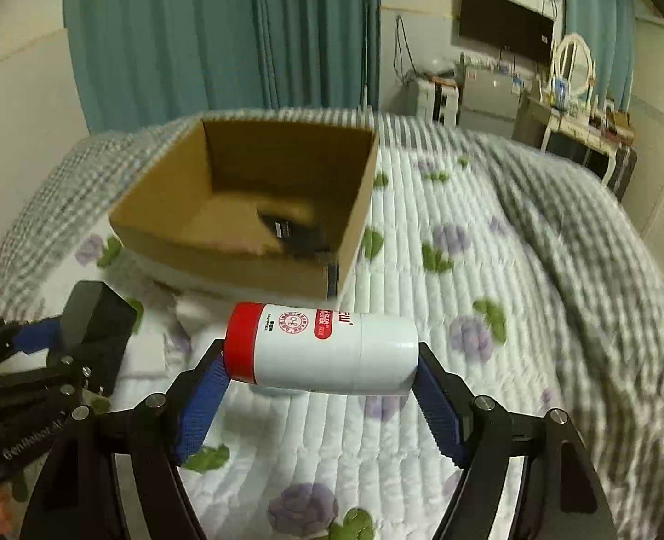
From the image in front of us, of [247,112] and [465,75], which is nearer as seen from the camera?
[247,112]

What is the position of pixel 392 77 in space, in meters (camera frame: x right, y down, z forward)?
(0.457, -1.405, 1.701)

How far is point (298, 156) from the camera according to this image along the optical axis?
319 millimetres

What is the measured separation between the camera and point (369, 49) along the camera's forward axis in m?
1.607

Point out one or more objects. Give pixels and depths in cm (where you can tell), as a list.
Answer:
- white quilted bedspread (413, 291): 28.1 cm
- red cap (243, 343): 10.0 cm
- dark wall-mounted screen (507, 29)

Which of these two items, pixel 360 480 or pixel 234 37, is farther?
pixel 234 37

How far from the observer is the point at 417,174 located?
39.4cm

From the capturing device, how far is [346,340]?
103mm

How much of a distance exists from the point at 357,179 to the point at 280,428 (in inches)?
10.87

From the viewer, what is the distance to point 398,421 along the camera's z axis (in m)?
0.197

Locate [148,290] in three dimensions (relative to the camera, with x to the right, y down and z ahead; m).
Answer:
(-0.205, 0.024, 0.270)

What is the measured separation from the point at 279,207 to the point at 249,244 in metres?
0.068

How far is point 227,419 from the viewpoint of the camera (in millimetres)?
191

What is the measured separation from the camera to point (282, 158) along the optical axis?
324 mm

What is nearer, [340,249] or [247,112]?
[340,249]

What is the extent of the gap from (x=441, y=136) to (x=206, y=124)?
411 mm

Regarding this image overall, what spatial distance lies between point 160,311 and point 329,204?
0.240 m

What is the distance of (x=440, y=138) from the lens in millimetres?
464
